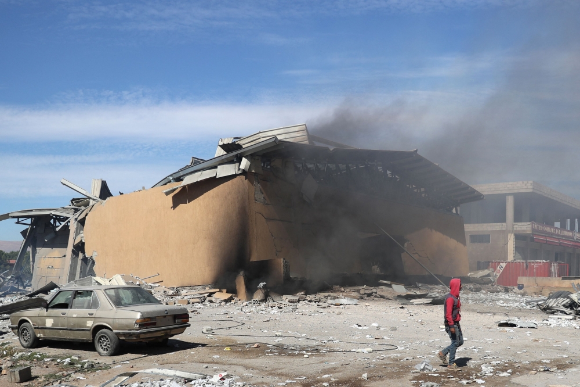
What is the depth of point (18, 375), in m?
6.91
